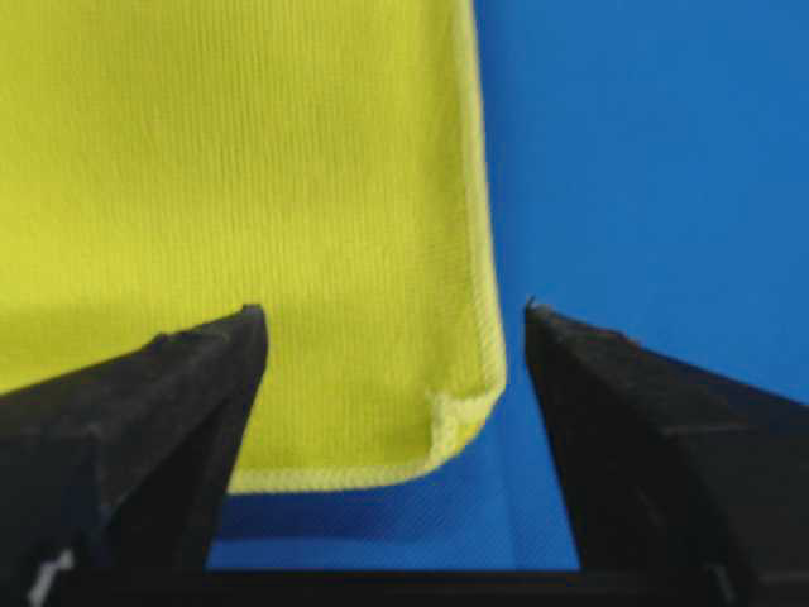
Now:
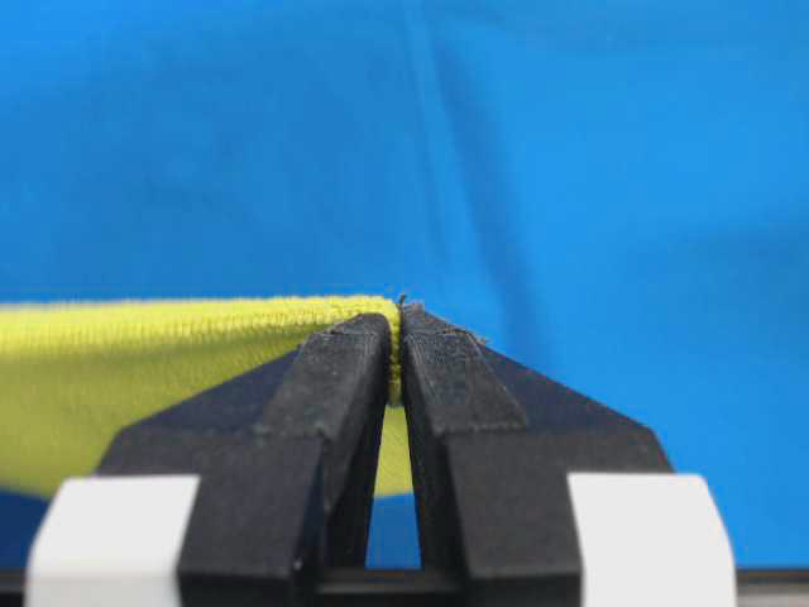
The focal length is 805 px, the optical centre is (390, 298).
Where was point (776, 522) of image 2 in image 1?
[774, 31]
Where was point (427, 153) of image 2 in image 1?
out of view
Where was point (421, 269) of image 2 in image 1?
out of view
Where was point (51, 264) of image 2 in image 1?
out of view
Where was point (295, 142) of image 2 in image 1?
out of view
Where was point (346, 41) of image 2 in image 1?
out of view
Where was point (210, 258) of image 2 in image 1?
out of view
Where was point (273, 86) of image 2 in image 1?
out of view
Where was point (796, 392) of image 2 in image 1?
out of view
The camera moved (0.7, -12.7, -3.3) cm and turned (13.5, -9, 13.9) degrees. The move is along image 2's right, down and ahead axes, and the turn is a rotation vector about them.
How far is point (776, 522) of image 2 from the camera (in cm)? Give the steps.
Match in image 1: (774, 31)
Lens distortion: small
Without the rotation = (774, 31) rotated by (-13.5, 9, -13.9) degrees = (854, 115)
Parallax in y = 115 - 522 = -407 px
Pixels from centre = 115 - 298 = -183 px
Depth = (focal length · move down - pixels from centre · move ahead) / parallax = (805 · (-12.7) - (-183) · (-3.3)) / (-407) = (-10223.5 - 603.9) / (-407) = -10827.4 / (-407) = 26.6 cm
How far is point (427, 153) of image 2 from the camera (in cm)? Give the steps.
Match in image 1: out of view, so can't triangulate
Depth by eye ≈ 32.3 cm
